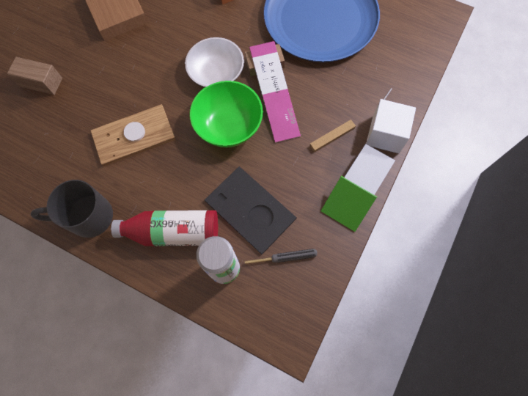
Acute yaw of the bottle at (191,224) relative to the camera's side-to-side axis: 0 degrees
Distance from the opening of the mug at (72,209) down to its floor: 7.5 cm
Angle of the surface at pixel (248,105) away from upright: 40 degrees
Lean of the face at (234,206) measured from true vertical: 90 degrees
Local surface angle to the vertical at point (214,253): 90 degrees
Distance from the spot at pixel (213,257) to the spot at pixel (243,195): 18.8 cm
